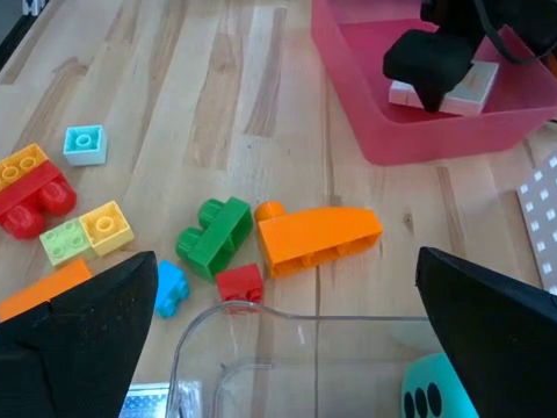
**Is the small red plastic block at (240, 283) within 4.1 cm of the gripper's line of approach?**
no

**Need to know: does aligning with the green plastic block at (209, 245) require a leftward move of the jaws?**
yes

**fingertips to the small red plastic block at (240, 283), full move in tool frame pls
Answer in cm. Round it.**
left: 3, down: 9 and forward: 14

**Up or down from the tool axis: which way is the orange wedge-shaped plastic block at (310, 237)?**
down

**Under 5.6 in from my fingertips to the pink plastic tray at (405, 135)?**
no

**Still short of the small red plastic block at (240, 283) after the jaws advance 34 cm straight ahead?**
no

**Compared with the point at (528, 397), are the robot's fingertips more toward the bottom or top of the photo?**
top

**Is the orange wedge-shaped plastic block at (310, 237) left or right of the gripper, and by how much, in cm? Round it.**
right: 3

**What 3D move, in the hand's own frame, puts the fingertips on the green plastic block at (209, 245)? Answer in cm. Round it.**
left: 5, down: 7 and forward: 16

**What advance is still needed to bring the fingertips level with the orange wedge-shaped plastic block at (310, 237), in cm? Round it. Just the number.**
17

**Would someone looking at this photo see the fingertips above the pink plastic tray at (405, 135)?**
no

